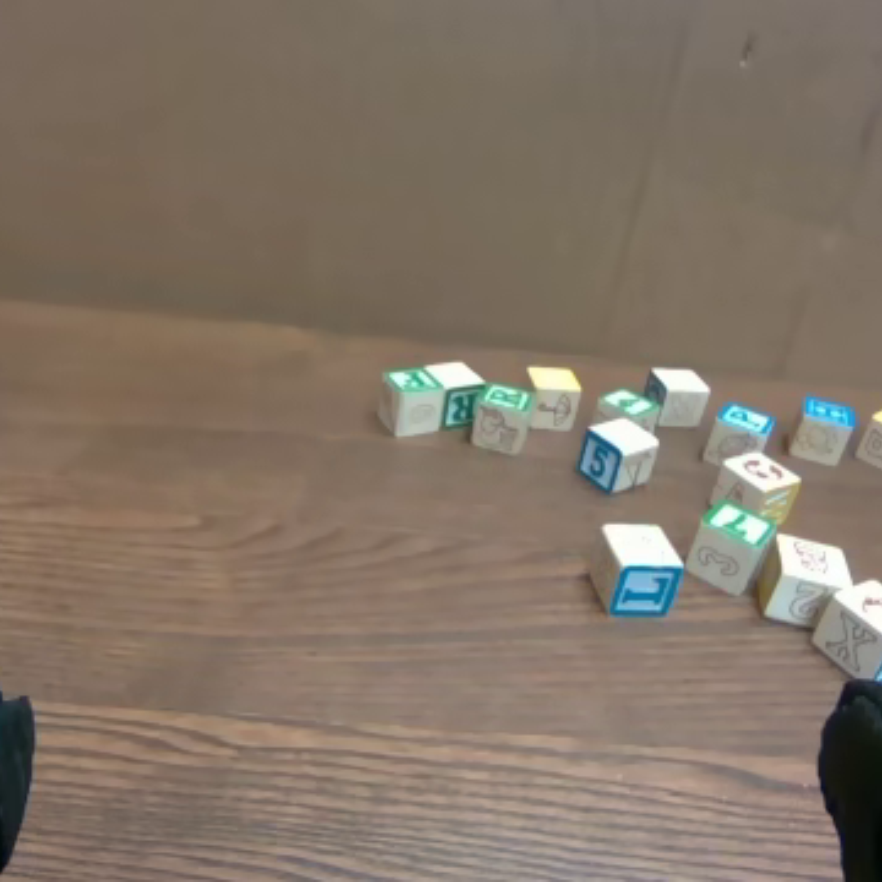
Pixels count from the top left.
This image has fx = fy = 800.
If the hand keeps moving straight where it points, how far until the fingertips are level with the ball cube at (875, 628)? Tell me briefly.
=> Something like 19.5 cm.
left shift needed to align gripper with the ball cube at (875, 628)?
=> no
